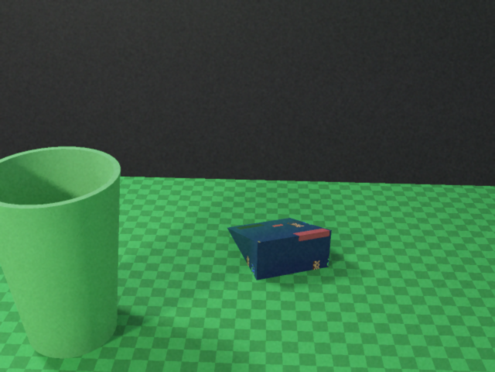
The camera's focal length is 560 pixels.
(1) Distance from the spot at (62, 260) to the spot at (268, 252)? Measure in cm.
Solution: 13.6
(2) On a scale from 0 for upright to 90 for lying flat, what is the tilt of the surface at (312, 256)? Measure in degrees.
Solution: 0
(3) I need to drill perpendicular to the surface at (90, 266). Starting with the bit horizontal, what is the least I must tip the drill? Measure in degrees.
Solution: 6
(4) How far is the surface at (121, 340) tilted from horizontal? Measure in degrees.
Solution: 0
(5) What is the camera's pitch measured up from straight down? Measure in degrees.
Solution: 63
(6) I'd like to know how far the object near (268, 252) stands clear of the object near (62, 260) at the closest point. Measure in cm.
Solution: 8.7
